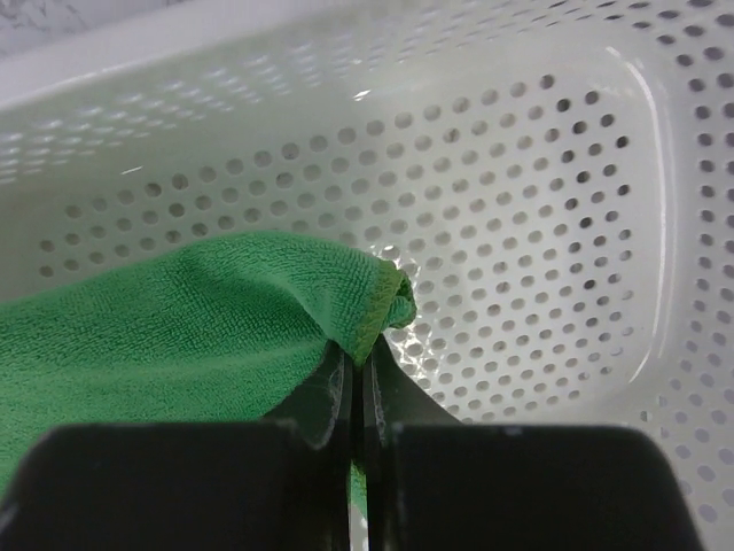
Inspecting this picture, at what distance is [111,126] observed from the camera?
14.6 centimetres

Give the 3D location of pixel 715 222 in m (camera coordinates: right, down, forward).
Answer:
(0.148, -0.023, 0.187)

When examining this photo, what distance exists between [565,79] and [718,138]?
0.202ft

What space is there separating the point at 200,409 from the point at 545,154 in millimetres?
174

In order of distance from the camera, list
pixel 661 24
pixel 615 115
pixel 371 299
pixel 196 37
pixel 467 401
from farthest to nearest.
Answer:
pixel 467 401 → pixel 615 115 → pixel 661 24 → pixel 371 299 → pixel 196 37

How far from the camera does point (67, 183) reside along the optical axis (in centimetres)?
18.1

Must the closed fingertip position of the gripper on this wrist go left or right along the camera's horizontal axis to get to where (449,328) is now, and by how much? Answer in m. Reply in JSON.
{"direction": "right", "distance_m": 0.044}

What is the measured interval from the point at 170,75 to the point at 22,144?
0.057m

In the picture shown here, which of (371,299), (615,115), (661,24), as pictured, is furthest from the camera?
(615,115)

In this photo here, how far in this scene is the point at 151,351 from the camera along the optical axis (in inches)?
6.47

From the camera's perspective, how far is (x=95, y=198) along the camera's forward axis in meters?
0.186

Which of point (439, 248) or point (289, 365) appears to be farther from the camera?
point (439, 248)

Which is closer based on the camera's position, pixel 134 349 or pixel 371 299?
pixel 371 299

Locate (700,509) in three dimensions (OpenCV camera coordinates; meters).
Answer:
(0.145, 0.100, 0.192)

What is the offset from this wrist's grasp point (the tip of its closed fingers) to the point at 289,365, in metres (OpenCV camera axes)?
(-0.025, 0.011, 0.011)

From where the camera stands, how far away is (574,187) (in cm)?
19.8

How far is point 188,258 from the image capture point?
0.159 meters

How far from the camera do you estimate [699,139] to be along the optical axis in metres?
0.178

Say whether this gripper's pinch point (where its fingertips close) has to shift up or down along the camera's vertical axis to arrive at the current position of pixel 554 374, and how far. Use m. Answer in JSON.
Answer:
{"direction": "down", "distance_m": 0.031}

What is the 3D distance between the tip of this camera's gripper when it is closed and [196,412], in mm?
69

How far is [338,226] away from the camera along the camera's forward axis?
7.84 inches

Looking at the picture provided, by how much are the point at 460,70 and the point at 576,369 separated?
162 millimetres

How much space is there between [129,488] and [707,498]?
0.241m

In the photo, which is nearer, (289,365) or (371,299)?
(371,299)

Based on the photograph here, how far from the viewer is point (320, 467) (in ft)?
0.152

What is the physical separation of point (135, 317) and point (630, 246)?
21.6 cm

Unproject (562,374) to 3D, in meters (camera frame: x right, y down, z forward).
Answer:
(0.105, 0.052, 0.237)
